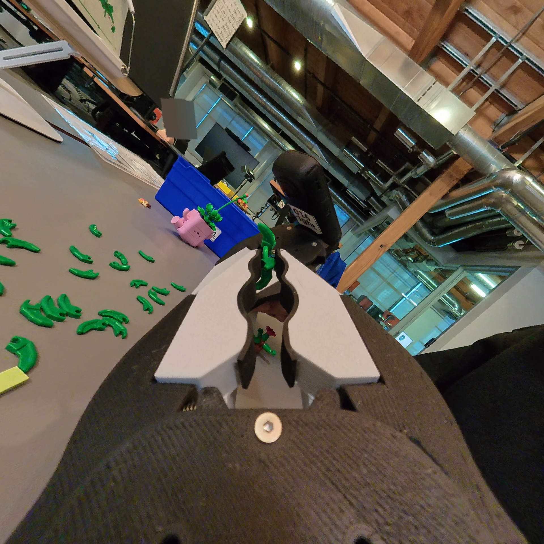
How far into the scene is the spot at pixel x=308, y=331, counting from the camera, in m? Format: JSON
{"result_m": 0.078}
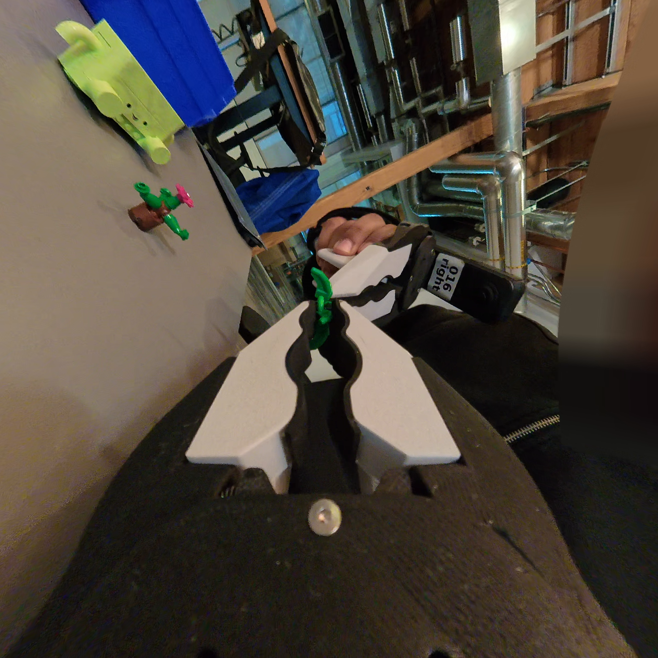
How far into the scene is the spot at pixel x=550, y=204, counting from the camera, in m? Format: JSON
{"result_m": 2.756}
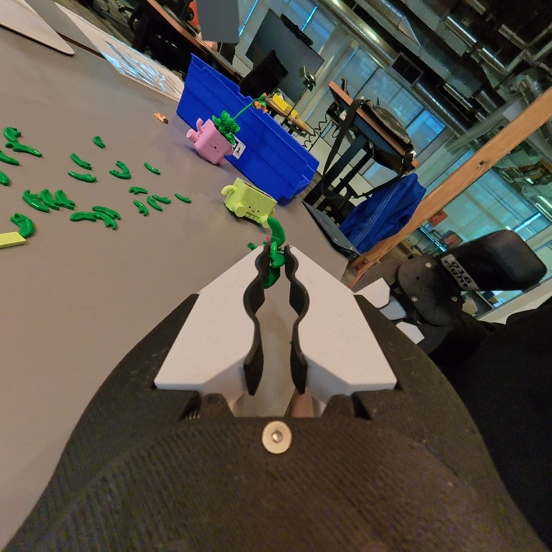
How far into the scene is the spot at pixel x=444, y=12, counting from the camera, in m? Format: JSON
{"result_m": 3.152}
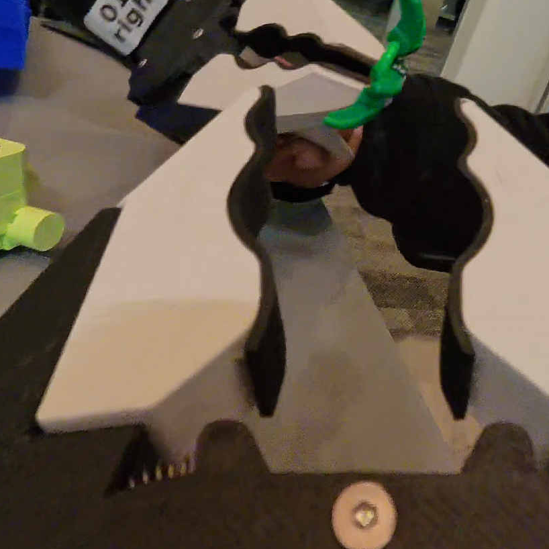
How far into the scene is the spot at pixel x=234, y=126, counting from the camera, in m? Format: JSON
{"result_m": 0.114}
